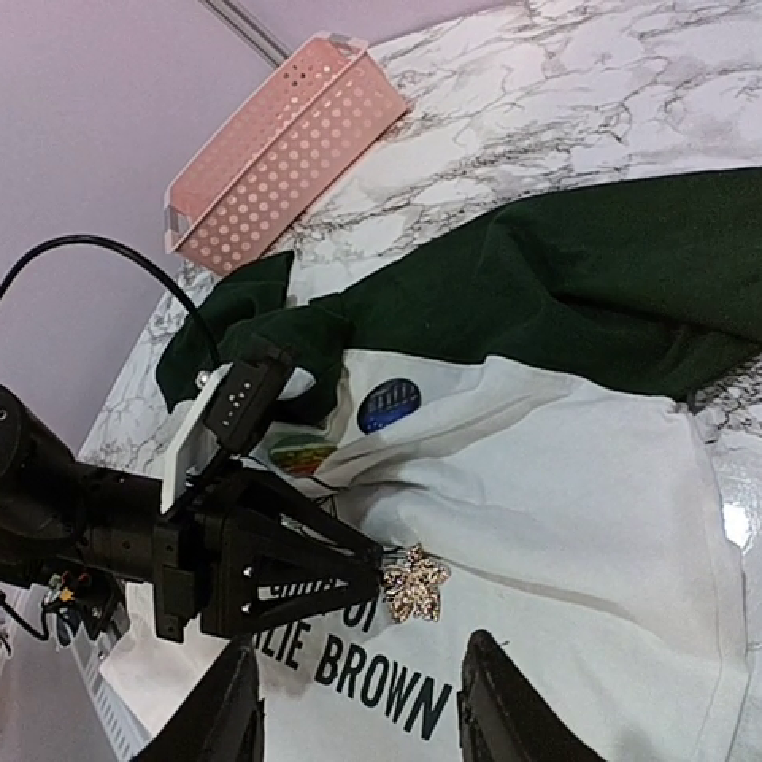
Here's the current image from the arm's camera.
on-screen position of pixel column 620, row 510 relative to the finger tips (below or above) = above
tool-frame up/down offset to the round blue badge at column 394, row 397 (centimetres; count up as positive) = -6.3
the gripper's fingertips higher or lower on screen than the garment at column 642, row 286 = lower
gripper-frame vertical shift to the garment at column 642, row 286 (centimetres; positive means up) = 2.7
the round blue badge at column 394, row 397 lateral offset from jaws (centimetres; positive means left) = -2.6
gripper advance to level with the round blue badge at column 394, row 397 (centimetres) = 23.6
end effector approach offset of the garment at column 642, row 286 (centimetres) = 17.7
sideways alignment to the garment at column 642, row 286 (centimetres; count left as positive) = -14.5
